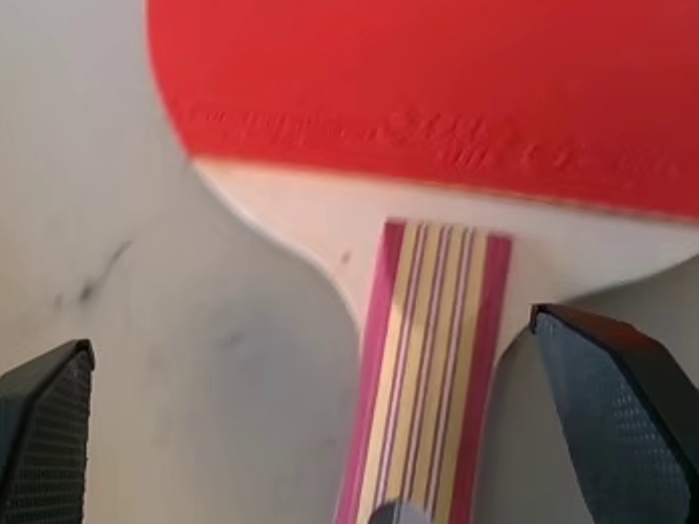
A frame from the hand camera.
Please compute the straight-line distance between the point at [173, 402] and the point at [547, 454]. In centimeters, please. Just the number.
8.5

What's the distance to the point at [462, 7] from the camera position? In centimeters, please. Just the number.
15.8

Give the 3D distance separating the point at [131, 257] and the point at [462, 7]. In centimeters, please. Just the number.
9.0

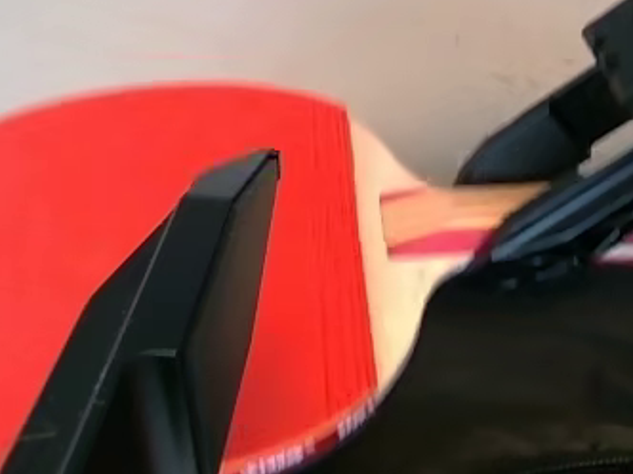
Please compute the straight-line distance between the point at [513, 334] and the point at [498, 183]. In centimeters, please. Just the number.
5.1

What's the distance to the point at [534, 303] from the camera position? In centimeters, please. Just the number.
25.7

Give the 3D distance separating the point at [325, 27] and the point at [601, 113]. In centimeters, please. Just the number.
16.9

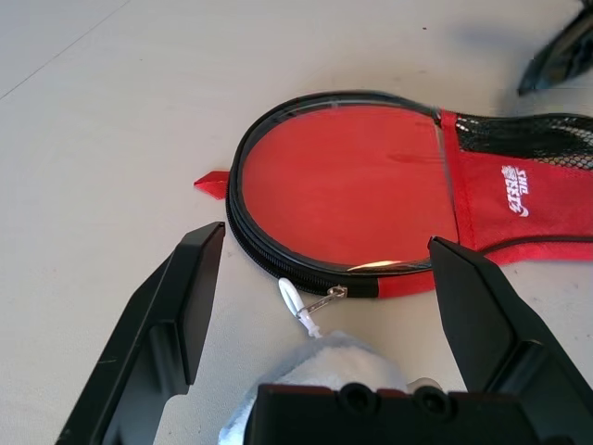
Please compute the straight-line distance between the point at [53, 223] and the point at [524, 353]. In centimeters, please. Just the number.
28.9

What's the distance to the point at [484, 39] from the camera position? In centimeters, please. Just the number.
37.1

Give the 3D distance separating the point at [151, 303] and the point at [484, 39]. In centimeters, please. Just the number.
42.0

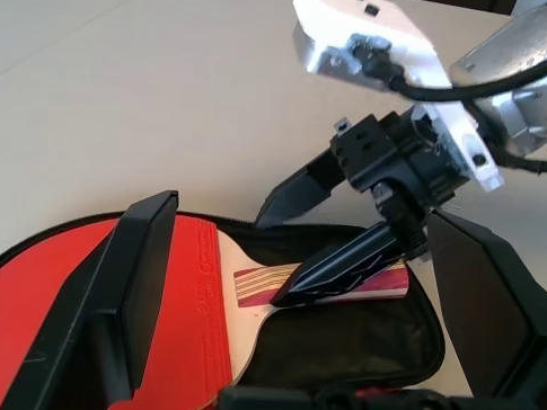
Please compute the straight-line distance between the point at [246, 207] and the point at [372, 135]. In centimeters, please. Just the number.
12.7

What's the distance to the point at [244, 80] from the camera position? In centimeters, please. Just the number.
45.5

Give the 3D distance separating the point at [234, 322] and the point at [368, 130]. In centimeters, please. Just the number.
13.2

